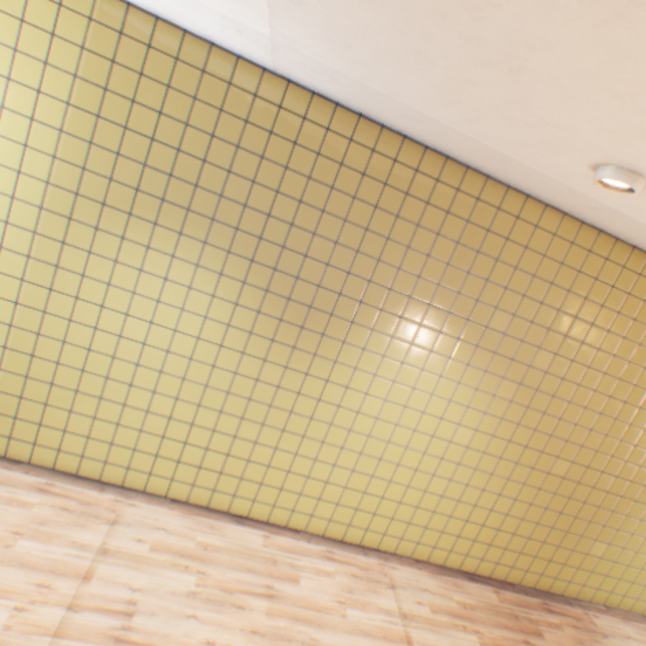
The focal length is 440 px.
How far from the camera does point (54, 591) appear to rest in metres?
3.55

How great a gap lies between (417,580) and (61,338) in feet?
15.3

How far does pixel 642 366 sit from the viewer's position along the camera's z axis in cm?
500

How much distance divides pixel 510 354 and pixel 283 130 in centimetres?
333

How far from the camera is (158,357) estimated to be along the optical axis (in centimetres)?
446

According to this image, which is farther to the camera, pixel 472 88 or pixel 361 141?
pixel 361 141

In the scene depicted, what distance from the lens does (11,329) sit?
4.27 metres

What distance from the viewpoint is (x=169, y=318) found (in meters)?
4.37

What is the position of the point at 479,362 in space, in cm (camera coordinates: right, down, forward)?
(174, 44, 479)

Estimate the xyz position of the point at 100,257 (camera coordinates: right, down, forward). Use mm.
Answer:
(-2045, -613, 4154)

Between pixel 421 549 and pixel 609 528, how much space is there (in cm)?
254

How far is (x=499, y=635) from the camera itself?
4.78m

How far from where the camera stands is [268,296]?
4.39 m

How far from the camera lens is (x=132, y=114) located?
3.85 metres

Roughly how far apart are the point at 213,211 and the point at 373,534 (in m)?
4.11

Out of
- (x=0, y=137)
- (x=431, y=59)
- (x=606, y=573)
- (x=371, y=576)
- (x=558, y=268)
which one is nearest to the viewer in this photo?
(x=431, y=59)

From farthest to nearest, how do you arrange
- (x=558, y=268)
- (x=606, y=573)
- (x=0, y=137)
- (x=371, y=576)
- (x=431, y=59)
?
(x=606, y=573), (x=371, y=576), (x=558, y=268), (x=0, y=137), (x=431, y=59)

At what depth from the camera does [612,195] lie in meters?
3.21

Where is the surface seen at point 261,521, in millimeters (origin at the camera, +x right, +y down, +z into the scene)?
(-690, 2263, 5084)

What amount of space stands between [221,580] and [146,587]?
2.18ft

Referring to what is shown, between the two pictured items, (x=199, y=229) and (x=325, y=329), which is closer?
(x=199, y=229)

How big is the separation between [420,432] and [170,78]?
4.29 m

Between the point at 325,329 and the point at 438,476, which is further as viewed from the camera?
the point at 438,476
